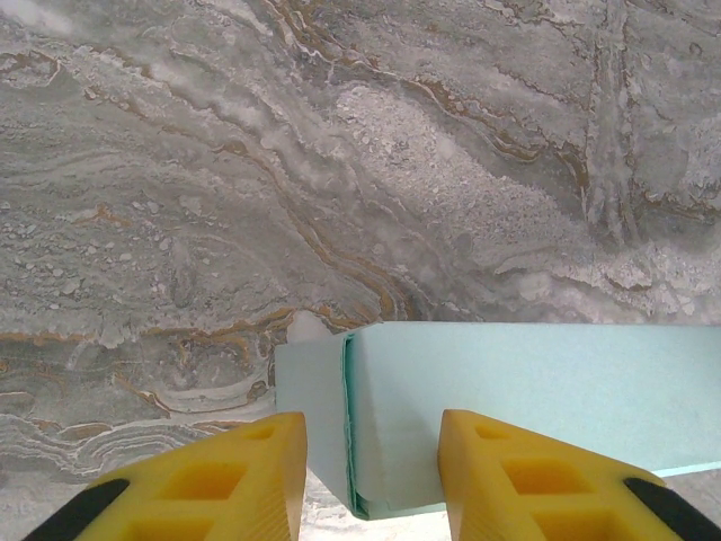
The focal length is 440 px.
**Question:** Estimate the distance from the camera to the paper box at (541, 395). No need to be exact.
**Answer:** 11 cm

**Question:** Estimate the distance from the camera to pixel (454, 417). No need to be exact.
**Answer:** 8 cm

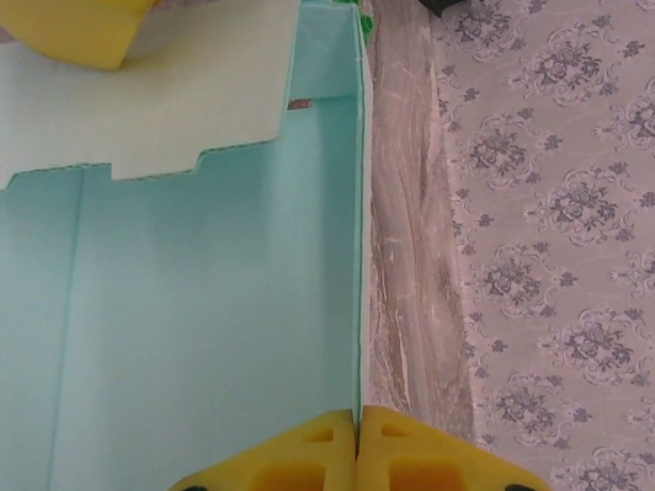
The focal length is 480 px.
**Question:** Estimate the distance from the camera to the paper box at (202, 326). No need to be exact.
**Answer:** 15 cm

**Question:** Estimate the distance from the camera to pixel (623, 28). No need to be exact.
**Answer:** 36 cm

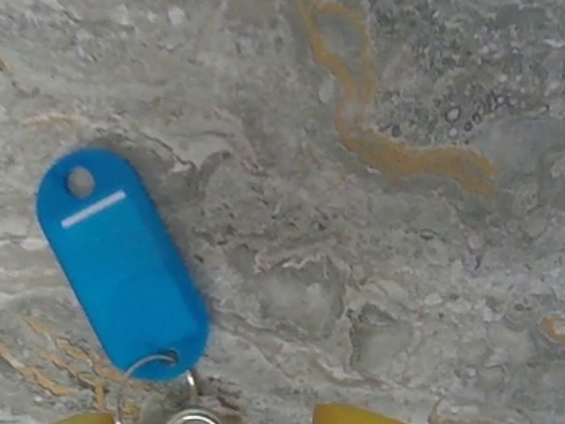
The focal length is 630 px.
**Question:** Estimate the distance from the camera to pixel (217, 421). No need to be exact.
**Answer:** 13 cm

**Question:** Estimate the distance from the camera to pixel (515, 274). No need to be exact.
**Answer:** 13 cm

